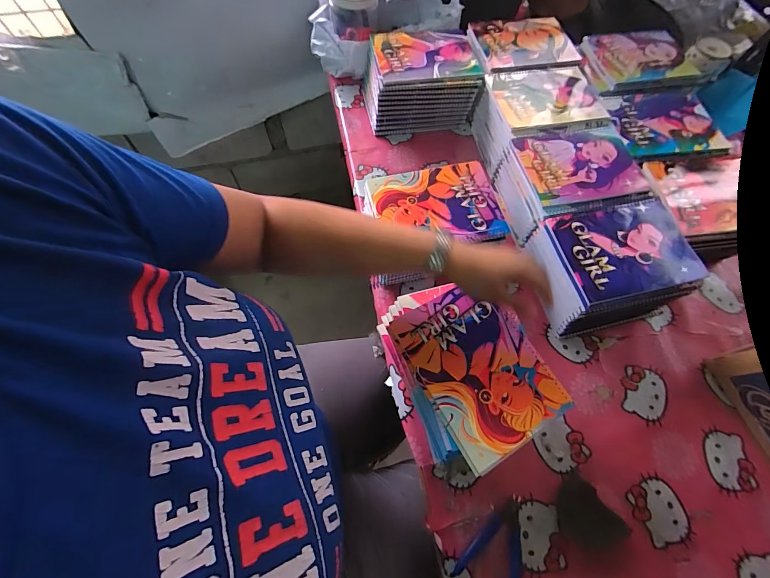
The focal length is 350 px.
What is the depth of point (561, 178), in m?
0.578
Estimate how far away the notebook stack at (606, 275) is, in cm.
56.9
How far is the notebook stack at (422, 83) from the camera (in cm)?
73.1
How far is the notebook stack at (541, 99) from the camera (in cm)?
69.1
